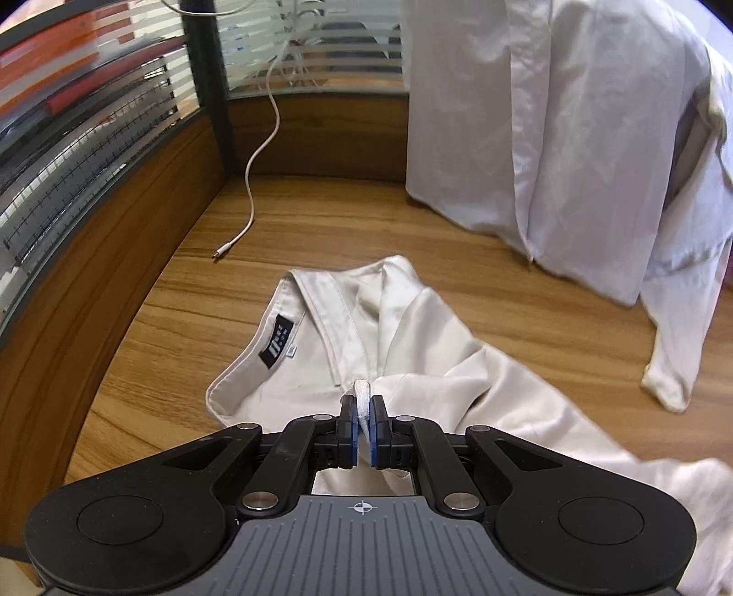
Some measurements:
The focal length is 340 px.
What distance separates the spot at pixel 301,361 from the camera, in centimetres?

Looks like 29 centimetres.

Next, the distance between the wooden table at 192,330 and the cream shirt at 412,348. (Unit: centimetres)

roughly 22 centimetres

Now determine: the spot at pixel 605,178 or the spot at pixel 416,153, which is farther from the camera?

The spot at pixel 416,153 is deeper.

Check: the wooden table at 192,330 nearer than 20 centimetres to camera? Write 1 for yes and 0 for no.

0

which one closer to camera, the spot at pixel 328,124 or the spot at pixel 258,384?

The spot at pixel 258,384, I think.

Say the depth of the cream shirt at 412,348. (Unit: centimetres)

Depth: 29 centimetres.

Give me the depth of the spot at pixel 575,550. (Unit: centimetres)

4 centimetres.

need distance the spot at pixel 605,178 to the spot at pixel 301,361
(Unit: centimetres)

36 centimetres

